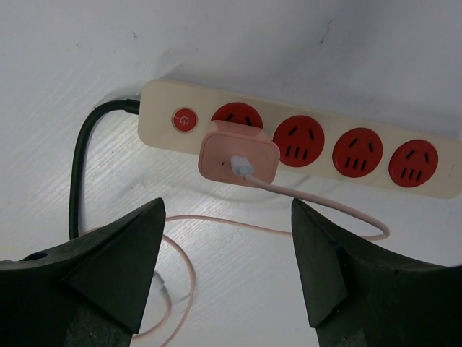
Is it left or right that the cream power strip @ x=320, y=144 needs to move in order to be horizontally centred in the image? Left
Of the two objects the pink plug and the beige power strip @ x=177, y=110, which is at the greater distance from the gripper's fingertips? The beige power strip
